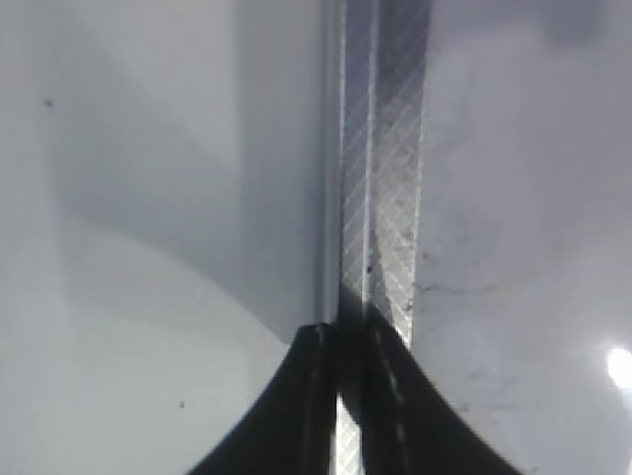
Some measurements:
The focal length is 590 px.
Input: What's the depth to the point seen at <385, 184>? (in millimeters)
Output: around 121 mm
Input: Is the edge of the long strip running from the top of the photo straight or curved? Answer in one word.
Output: Straight
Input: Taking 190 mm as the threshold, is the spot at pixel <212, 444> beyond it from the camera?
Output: no
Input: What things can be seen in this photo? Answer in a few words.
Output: Dark gripper fingers, pale surfaces, a grey strip
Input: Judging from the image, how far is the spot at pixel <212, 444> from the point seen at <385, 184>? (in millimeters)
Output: around 72 mm
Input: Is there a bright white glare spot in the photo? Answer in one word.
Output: Yes
